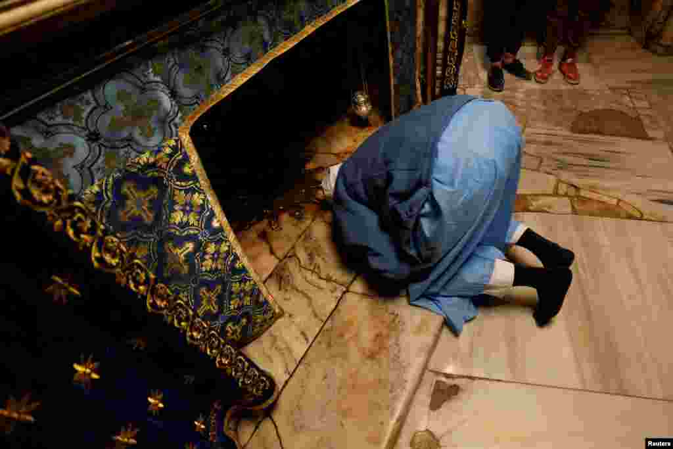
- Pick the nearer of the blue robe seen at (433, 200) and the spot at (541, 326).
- The blue robe seen at (433, 200).
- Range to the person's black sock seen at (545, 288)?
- 149.6 cm.
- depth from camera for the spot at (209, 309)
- 129.7 cm.
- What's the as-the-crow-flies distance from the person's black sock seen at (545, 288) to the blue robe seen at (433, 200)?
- 52.0 cm.
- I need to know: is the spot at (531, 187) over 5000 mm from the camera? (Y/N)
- N.
